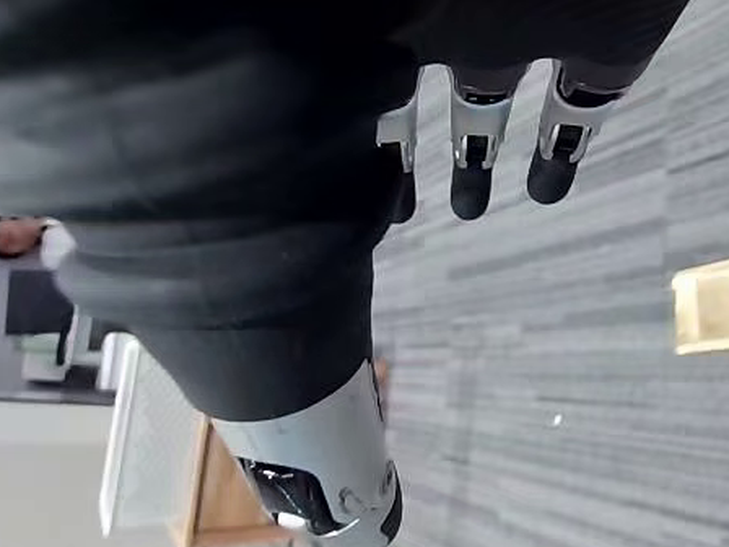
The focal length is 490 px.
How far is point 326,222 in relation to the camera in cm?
6.4

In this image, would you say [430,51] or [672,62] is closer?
[430,51]

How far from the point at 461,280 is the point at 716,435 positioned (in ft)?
2.03

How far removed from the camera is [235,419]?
3.38 inches

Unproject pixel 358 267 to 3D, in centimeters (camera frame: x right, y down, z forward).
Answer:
(-0.1, -0.1, 7.0)

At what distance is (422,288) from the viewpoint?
125.8 cm

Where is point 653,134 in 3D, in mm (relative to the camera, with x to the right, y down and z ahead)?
(439, -211, 735)

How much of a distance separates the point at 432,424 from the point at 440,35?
1114mm

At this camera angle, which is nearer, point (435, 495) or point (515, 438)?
point (515, 438)

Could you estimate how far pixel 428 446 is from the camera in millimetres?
1103

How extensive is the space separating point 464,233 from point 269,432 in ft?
3.57

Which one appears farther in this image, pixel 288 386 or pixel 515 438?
pixel 515 438

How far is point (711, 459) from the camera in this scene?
56.1cm

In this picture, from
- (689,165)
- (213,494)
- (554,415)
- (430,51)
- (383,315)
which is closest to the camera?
(430,51)

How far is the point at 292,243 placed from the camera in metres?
0.06

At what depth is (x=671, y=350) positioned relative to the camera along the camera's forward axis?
0.64 metres

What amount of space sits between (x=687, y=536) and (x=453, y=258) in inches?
28.84

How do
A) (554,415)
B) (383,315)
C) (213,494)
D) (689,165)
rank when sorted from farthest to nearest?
(383,315) → (213,494) → (554,415) → (689,165)

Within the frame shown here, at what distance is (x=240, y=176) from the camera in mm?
56

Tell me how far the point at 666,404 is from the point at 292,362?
72.3cm

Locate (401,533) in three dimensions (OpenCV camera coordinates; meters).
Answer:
(0.088, 0.628, 1.136)

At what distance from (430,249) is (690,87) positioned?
0.67 meters

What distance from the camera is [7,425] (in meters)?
2.14
